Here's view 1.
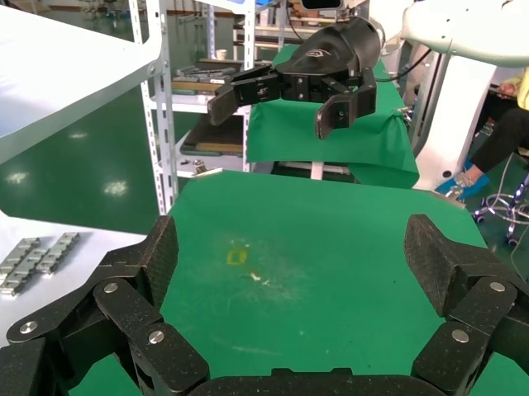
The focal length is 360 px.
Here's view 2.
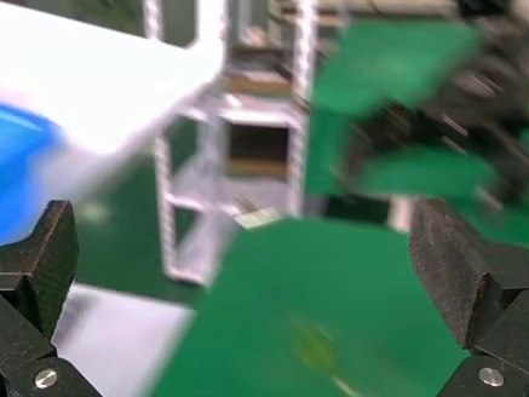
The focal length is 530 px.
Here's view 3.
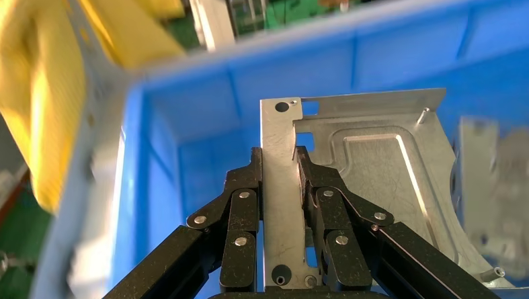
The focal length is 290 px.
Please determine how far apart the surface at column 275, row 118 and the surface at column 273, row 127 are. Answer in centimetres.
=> 0.7
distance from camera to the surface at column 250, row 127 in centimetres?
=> 29.7
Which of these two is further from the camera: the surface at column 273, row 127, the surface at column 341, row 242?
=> surface at column 273, row 127
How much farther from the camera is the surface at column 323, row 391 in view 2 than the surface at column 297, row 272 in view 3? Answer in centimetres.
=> 43.0
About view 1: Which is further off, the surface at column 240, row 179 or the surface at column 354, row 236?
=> surface at column 240, row 179
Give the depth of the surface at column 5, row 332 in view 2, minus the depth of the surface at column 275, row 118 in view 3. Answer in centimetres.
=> -8.1
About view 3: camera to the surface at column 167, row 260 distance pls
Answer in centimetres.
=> 8.7
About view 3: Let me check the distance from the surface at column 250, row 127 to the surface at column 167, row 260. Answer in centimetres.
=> 21.8
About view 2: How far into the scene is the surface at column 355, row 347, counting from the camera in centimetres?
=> 61.2
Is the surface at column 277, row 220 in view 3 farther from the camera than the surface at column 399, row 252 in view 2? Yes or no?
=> no
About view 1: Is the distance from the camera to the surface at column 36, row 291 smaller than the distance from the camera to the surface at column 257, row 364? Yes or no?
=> no
